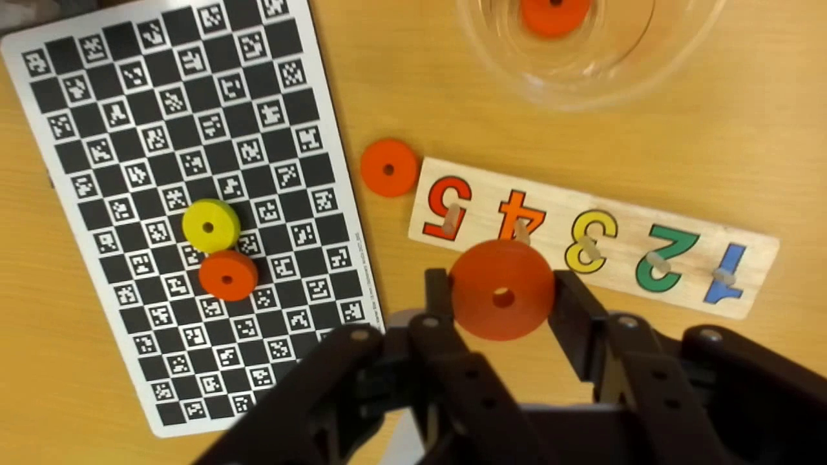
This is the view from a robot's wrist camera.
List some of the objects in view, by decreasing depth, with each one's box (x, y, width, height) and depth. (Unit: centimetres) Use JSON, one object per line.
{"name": "yellow wooden disc", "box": [182, 199, 58, 54], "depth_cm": 31.6}
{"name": "black and white checkerboard", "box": [2, 0, 380, 437], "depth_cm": 30.2}
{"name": "wooden number peg board", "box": [409, 158, 371, 161], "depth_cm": 28.7}
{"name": "clear plastic bowl", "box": [457, 0, 269, 110], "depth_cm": 26.7}

